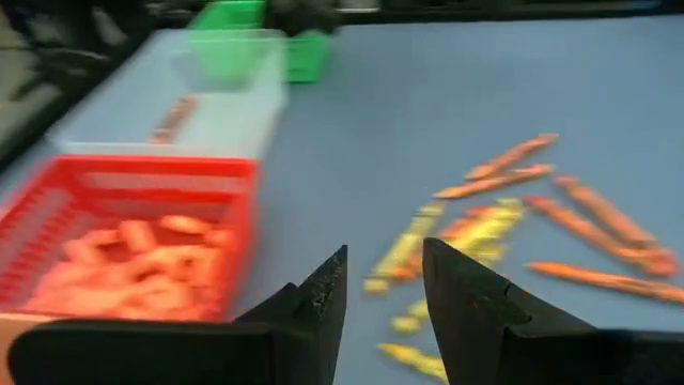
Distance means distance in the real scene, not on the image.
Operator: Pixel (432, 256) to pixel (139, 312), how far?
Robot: 0.190 m
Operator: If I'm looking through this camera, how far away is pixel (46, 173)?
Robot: 0.230 m
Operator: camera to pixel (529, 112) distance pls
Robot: 0.336 m
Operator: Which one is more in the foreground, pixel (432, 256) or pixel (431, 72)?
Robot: pixel (432, 256)
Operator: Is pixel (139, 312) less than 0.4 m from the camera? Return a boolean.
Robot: true
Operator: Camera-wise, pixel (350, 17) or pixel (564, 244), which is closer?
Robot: pixel (564, 244)
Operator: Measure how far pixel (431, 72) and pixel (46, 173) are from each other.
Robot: 0.366 m
